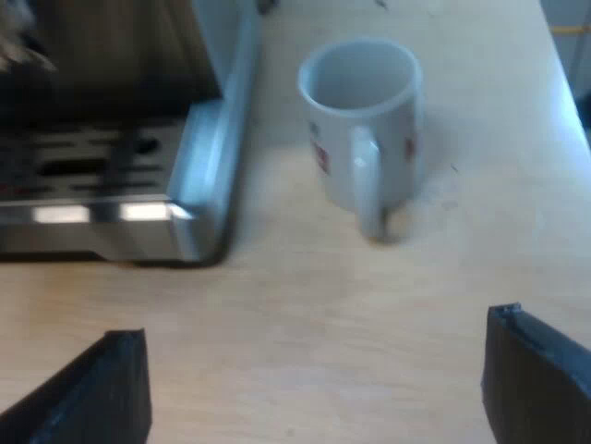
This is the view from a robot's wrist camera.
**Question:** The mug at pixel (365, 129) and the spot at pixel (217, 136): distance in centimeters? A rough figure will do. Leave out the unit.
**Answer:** 13

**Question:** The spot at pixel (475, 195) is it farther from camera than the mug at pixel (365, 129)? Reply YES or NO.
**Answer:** YES

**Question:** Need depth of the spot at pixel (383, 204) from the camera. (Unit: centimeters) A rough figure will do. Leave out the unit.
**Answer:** 42

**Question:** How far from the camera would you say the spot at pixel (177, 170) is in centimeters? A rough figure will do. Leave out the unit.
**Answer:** 40

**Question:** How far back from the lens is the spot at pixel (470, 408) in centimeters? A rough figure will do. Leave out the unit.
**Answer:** 33

